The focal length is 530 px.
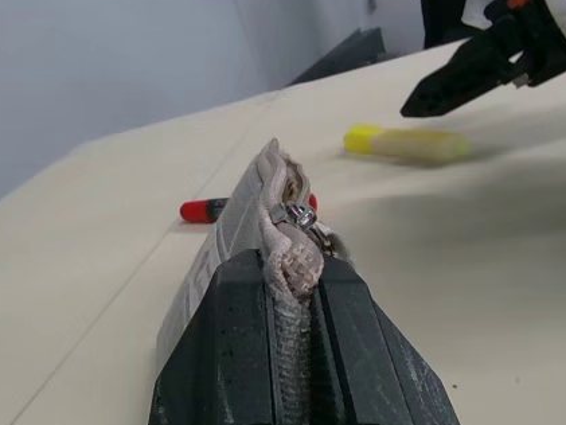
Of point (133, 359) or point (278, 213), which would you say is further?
point (133, 359)

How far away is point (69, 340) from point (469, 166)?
0.931ft

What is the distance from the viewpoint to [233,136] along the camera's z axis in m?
0.630

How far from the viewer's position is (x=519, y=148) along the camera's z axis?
14.55 inches

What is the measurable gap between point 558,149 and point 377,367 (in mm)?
330

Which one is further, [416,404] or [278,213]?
[278,213]

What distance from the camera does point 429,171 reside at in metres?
0.381

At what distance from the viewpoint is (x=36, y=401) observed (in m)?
0.275

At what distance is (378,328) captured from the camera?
0.072 metres

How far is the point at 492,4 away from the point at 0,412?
34.8cm

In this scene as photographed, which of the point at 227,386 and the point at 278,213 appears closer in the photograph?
the point at 227,386

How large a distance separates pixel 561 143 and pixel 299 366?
0.340 m

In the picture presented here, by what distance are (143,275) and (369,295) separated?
1.043 feet

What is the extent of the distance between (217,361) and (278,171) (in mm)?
59

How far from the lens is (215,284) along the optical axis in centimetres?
7.5

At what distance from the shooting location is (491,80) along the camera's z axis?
0.317 meters

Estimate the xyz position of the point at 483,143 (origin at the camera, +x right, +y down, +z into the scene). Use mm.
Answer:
(141, -49, 395)

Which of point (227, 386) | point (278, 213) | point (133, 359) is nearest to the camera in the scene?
point (227, 386)

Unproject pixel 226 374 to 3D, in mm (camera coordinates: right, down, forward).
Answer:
(-7, 19, 62)

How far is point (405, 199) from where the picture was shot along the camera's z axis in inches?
13.89

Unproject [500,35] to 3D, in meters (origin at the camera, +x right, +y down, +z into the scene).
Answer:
(0.114, -0.093, 0.294)

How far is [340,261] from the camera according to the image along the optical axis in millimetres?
84

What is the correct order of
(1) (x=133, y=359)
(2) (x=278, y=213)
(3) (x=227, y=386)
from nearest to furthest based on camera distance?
(3) (x=227, y=386) → (2) (x=278, y=213) → (1) (x=133, y=359)
